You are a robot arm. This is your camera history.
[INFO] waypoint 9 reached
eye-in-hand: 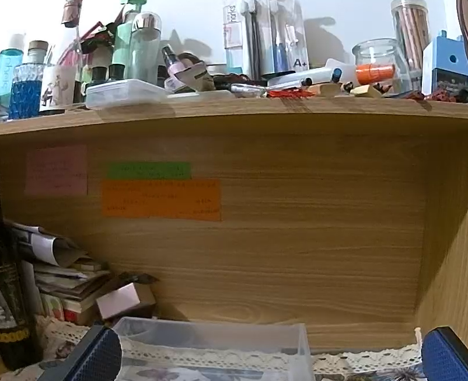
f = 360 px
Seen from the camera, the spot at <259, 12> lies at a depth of 478 mm.
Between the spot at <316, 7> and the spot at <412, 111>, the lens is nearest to the spot at <412, 111>.
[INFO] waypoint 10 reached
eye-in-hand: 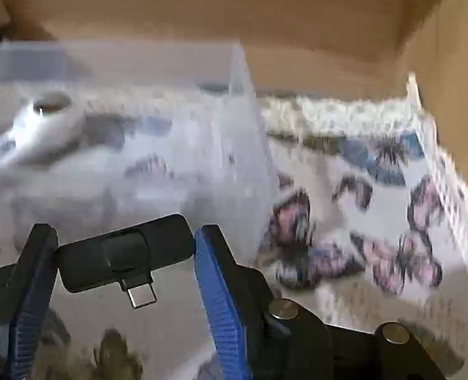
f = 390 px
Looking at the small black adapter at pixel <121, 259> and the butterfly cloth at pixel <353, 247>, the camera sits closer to the small black adapter.
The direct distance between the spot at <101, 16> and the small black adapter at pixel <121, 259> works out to 328 mm.
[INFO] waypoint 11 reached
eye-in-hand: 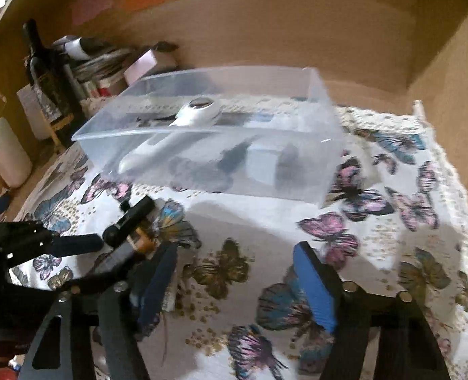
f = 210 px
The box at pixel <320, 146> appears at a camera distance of 127 mm.
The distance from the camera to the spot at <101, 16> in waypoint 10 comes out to 354 mm.
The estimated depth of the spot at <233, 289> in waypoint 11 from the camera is 135 mm.
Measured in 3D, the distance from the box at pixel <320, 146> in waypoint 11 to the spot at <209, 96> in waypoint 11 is 226 mm.
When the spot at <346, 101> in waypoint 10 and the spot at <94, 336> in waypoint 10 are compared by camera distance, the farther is the spot at <346, 101> in waypoint 10.
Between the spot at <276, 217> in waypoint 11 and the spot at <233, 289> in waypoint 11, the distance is 70 mm.
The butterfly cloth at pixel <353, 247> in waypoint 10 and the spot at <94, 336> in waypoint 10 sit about 175 mm from each other.
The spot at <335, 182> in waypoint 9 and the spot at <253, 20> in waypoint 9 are 267 mm apart.
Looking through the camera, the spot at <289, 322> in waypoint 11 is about 114 mm away.
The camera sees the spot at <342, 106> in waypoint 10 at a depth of 355 mm.
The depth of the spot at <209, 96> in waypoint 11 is 296 mm.
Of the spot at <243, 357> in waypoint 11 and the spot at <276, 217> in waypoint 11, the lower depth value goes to the spot at <243, 357> in waypoint 11.
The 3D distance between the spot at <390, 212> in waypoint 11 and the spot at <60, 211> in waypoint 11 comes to 371 mm.
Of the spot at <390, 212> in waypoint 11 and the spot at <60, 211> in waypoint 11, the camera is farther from the spot at <60, 211> in waypoint 11.
